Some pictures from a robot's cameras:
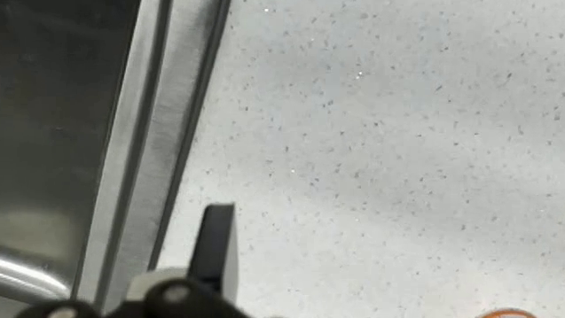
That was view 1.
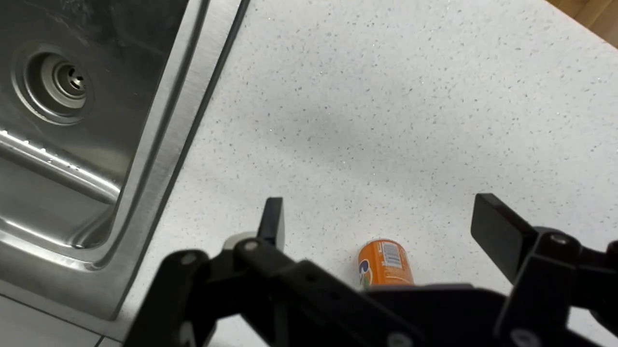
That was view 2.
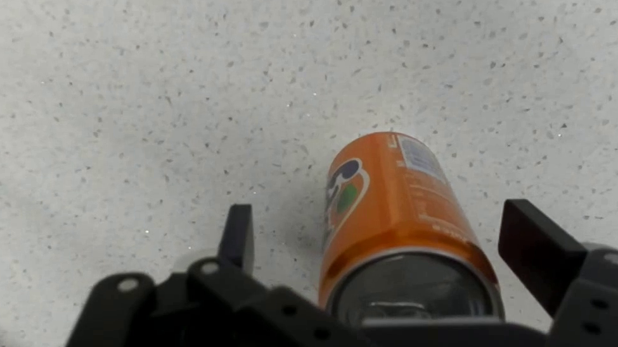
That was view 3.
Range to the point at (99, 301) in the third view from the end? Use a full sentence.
The depth of the point at (99, 301) in the third view from the end is 0.473 meters.

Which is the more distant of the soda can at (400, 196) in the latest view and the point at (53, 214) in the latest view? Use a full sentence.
When the soda can at (400, 196) in the latest view and the point at (53, 214) in the latest view are compared by camera distance, the farther is the point at (53, 214) in the latest view.

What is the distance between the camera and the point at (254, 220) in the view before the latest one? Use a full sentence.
The camera sees the point at (254, 220) in the view before the latest one at a depth of 0.425 meters.

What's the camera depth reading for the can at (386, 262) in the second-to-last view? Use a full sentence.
The range from the camera to the can at (386, 262) in the second-to-last view is 0.388 meters.

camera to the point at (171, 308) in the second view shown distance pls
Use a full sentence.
The z-distance from the camera to the point at (171, 308) in the second view shown is 0.088 meters.

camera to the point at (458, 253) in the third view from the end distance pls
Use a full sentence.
By my estimate, the point at (458, 253) in the third view from the end is 0.450 meters from the camera.

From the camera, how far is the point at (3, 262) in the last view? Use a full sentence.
The camera is separated from the point at (3, 262) in the last view by 0.282 meters.

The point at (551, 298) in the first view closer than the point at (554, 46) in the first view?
no

